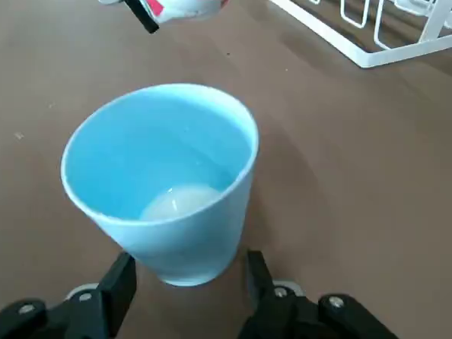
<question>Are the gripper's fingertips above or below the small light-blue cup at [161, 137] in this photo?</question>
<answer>below</answer>
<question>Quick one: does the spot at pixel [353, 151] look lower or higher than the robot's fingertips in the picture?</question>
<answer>higher</answer>
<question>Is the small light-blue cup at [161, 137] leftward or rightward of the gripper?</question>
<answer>left</answer>
